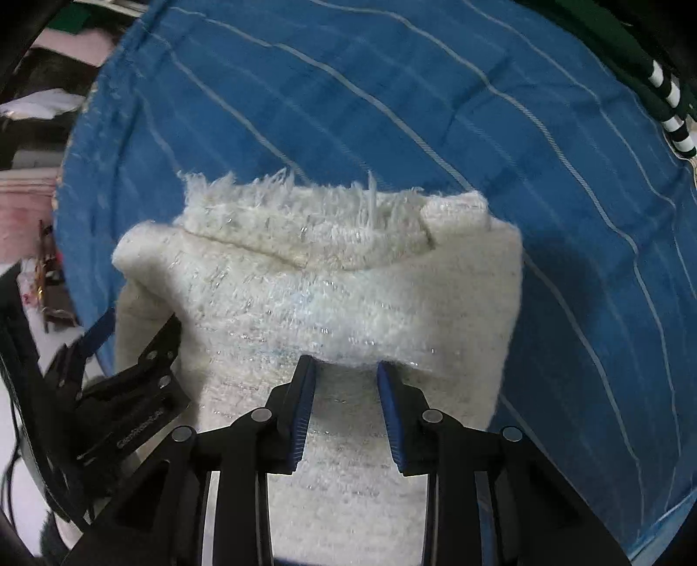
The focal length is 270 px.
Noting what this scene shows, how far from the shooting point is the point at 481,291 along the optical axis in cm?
11.0

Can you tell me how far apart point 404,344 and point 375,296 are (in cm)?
2.4

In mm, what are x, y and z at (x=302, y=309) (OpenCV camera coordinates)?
(-18, 3, 121)

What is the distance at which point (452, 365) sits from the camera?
11.2 centimetres

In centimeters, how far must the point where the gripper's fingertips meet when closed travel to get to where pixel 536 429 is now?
19.5

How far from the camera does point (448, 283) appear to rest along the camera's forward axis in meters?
0.113

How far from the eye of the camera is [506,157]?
0.159 m

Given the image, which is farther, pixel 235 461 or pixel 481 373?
pixel 481 373

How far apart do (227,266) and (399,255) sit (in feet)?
0.284

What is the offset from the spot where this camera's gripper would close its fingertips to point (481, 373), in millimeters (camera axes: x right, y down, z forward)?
(65, -3, -16)

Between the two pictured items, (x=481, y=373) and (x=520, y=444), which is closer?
(x=520, y=444)

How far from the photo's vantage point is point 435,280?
113 mm

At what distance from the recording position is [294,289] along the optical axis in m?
0.124

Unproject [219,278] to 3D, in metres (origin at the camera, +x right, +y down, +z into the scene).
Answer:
(-0.064, -0.012, 0.131)

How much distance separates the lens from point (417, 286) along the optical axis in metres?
0.114

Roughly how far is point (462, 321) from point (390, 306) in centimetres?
3.3

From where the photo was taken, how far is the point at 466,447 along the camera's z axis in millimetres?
60

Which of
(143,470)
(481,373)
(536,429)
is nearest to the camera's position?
(143,470)

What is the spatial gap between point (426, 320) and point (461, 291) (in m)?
0.021

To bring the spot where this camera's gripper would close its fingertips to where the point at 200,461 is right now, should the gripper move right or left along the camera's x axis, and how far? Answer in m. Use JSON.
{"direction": "left", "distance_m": 0.041}

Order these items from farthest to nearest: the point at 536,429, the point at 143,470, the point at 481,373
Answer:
the point at 536,429, the point at 481,373, the point at 143,470

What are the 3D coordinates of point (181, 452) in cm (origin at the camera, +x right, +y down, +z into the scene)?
(-4.4, 4.1, 5.6)

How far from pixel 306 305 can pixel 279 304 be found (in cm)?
1.4

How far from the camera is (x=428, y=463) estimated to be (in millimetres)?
63

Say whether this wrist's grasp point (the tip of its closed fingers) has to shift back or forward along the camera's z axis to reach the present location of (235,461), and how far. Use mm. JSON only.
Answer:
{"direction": "back", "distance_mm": 73}

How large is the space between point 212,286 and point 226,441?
0.298 ft
